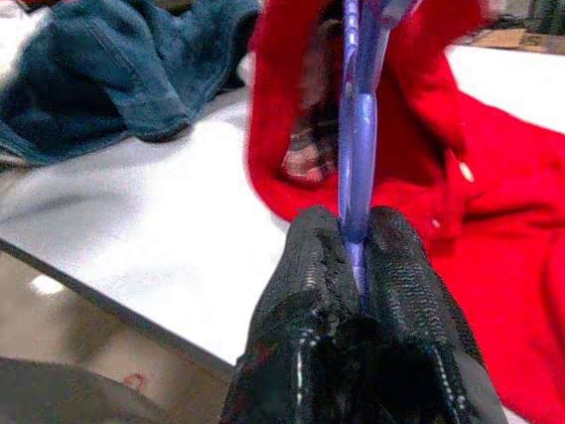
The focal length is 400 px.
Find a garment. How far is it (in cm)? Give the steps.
Pixel: (115, 69)
Edges: (19, 68), (234, 68)
Span in pixels = 234 − 19 = 215 px
True span ≈ 23.0 cm
Depth = focal length × true span / span in pixels = 400 × 23.0 / 215 = 42.8 cm
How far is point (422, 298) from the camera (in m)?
0.06
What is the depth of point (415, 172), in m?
0.27
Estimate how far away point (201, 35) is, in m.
0.48
